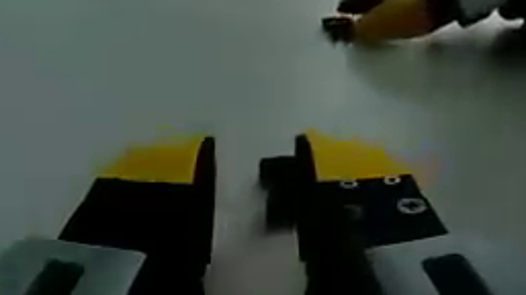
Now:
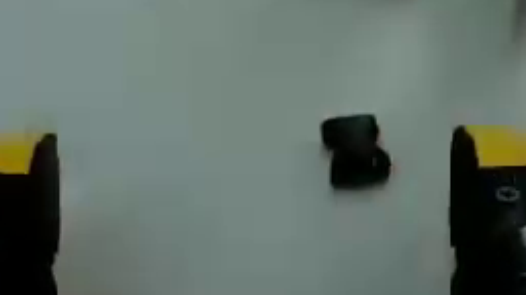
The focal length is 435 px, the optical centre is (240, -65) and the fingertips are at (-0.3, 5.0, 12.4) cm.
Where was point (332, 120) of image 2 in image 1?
[271, 158]
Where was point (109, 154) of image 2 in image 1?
[55, 173]
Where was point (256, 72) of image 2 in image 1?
[201, 106]
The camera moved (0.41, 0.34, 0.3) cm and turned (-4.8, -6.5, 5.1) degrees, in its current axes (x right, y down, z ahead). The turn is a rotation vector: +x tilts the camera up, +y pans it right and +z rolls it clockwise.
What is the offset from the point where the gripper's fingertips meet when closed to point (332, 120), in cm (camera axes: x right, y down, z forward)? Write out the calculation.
In image 1: (271, 158)
Lens distortion: too large to triangulate
Depth by eye ≈ 13.8 cm
Right of the camera ≈ 3.2 cm
Down from the camera ≈ 6.3 cm
From the fingertips = (right, down, depth) − fingertips = (3.2, 6.3, 13.8) − (-0.3, 5.0, 12.4) = (3.5, 1.3, 1.4) cm
If I closed now, would that point be between the fingertips? maybe
